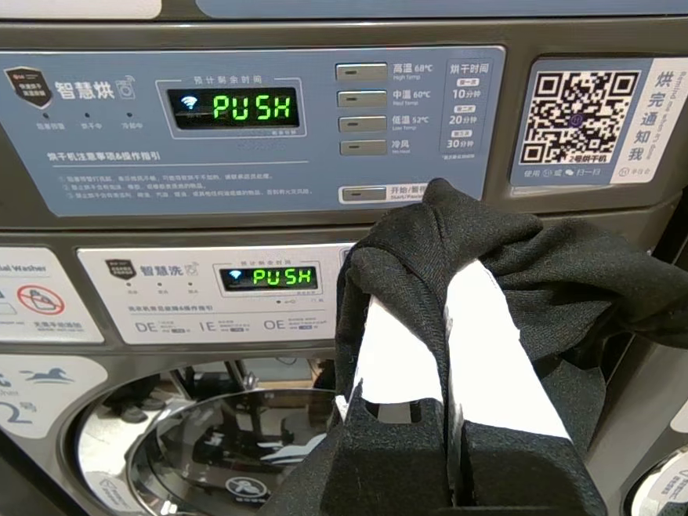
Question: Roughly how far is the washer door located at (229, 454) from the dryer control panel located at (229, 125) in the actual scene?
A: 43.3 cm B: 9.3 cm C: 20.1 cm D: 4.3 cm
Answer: A: 43.3 cm

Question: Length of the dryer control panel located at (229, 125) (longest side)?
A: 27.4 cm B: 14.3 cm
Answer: A: 27.4 cm

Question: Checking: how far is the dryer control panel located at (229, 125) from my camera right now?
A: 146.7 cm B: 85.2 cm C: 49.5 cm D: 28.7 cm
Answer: D: 28.7 cm

